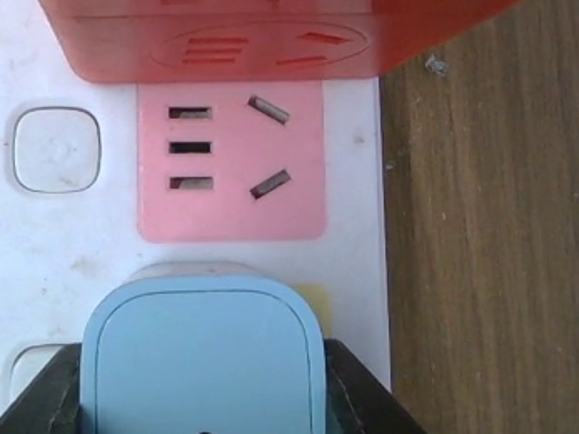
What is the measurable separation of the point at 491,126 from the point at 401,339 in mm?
54

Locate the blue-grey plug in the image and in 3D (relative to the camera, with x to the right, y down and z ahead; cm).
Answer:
[201, 419], at (-1.0, 2.2, 7.4)

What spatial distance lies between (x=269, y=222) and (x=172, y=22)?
4.9 cm

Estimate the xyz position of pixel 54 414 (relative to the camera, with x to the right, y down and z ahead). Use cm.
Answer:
(-2.7, 2.2, 7.3)

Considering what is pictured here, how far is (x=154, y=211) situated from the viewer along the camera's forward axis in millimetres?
113

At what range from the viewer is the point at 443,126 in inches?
6.18

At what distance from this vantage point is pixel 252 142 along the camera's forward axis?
0.382ft

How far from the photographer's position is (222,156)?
0.379 feet

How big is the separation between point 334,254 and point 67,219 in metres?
0.047

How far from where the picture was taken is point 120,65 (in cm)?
9.7

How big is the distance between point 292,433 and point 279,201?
0.050 m

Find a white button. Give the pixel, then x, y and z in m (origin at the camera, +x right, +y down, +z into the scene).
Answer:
(59, 152), at (-0.040, -0.011, 0.110)

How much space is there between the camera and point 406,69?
15.5 centimetres

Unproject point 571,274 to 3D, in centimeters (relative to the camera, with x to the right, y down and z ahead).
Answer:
(6.5, 1.3, 16.3)

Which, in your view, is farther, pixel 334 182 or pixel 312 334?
pixel 334 182

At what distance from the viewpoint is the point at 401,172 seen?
0.155 m

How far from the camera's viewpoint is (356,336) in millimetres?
121

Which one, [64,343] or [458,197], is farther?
[458,197]

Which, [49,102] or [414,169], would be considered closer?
[49,102]
